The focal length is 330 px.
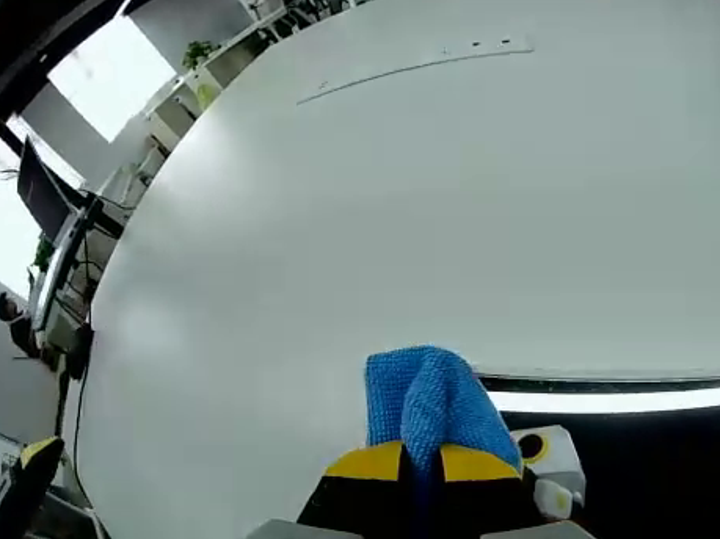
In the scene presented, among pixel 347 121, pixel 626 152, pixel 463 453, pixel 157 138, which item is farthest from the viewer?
pixel 157 138

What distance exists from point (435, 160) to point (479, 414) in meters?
0.166

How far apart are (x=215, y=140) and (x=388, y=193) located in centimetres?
44.8

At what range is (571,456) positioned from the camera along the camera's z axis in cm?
9.1

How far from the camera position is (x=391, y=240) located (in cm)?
18.9

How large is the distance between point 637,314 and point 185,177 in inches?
23.55

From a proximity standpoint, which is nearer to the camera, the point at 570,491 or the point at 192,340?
the point at 570,491

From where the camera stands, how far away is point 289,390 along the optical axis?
169 mm

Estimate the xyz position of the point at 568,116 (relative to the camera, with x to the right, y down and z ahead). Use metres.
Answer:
(0.142, -0.113, 0.181)

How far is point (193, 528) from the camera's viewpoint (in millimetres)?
148

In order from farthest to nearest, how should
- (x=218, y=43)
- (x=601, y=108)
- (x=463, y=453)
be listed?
(x=218, y=43)
(x=601, y=108)
(x=463, y=453)

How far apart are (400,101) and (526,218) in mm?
178

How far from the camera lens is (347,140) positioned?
0.269 metres

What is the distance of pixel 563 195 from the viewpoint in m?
0.154

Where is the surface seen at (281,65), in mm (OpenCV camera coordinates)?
(-190, -465, 631)

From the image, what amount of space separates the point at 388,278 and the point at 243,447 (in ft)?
0.424

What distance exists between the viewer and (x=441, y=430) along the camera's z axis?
0.094m

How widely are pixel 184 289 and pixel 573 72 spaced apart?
1.299 feet

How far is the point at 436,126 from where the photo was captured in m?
0.229

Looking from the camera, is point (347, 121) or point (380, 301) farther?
point (347, 121)

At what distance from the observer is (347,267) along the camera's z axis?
19.3 centimetres

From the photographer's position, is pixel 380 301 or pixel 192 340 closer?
pixel 380 301

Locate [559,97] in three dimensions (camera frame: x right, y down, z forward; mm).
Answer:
(147, -138, 195)
